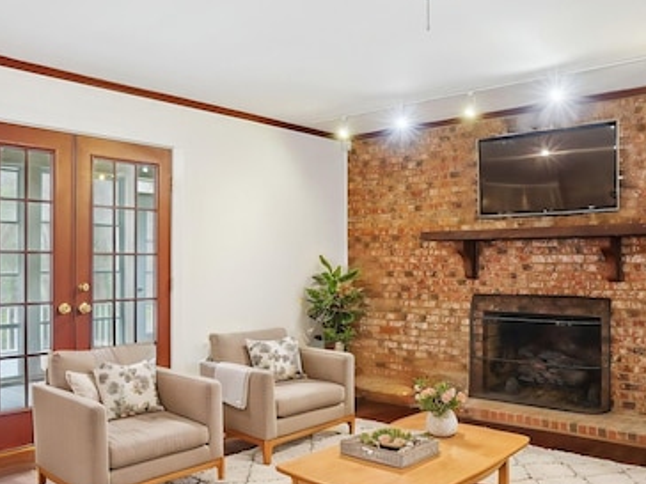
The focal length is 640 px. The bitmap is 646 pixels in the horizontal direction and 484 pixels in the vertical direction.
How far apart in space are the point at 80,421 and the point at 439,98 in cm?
372

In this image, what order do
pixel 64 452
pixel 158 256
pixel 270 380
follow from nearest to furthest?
pixel 64 452
pixel 270 380
pixel 158 256

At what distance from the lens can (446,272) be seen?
601cm

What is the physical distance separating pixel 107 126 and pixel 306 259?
2374 millimetres

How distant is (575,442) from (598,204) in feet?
6.10

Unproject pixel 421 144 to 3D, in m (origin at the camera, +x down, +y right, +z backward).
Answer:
(-0.93, 0.95, -6.24)

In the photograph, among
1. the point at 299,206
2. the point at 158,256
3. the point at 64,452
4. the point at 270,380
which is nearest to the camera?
the point at 64,452

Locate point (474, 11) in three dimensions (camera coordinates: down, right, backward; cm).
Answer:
(-124, 82, -355)

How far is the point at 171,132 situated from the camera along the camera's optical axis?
206 inches

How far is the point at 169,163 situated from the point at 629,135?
144 inches

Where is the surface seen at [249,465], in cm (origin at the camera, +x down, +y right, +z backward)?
(144, -47, -403)

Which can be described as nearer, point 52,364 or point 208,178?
point 52,364

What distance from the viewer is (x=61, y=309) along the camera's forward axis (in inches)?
178

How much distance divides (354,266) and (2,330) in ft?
11.6

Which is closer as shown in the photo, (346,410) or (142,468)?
(142,468)

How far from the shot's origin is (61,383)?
3.61 meters

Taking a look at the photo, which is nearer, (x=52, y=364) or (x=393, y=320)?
(x=52, y=364)

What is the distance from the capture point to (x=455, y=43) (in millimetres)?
4043

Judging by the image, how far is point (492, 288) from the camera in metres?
5.71

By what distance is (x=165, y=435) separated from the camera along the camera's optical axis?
3437 millimetres

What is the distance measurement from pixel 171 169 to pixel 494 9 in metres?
2.85

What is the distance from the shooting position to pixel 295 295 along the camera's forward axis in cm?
626

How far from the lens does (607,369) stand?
16.6 ft
